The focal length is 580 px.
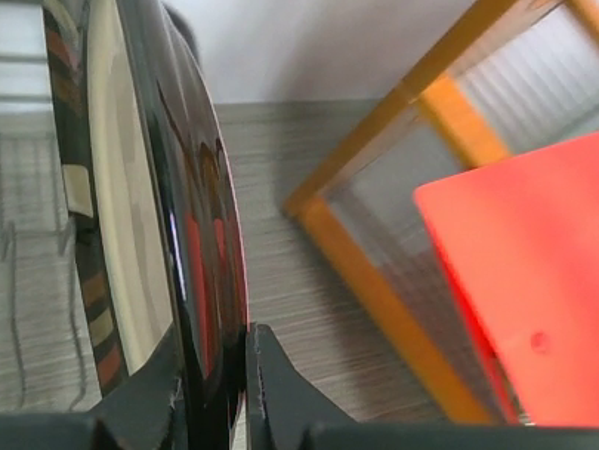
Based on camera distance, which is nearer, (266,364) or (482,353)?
(266,364)

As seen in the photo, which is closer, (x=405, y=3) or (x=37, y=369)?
(x=37, y=369)

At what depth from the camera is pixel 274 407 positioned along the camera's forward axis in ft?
0.292

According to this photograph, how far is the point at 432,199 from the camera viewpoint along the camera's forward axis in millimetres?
240

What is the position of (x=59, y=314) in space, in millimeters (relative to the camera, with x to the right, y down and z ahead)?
(-137, 51, 316)

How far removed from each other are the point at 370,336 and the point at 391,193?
10.8 cm

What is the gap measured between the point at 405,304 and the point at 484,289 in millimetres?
171

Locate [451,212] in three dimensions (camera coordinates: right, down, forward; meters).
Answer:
(0.060, -0.005, 0.240)

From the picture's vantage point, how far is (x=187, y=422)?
3.29 inches

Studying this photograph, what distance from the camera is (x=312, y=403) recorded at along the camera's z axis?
9.2 centimetres

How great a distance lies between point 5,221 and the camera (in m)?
0.321

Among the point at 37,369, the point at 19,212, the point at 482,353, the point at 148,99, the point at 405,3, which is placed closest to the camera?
the point at 148,99

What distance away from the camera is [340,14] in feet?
1.170

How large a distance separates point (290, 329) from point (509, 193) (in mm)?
168

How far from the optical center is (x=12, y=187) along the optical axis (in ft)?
1.082

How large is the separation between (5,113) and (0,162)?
0.109 feet

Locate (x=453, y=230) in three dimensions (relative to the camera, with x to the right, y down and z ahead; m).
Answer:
(0.060, 0.002, 0.237)

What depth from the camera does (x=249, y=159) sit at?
0.402 metres

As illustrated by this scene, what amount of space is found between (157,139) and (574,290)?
0.210 m

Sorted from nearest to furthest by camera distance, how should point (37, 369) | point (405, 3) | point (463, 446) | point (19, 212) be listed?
point (463, 446) < point (37, 369) < point (19, 212) < point (405, 3)

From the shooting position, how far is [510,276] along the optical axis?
23.8 cm

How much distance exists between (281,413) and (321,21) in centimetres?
31.1

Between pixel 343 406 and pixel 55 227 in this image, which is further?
pixel 343 406
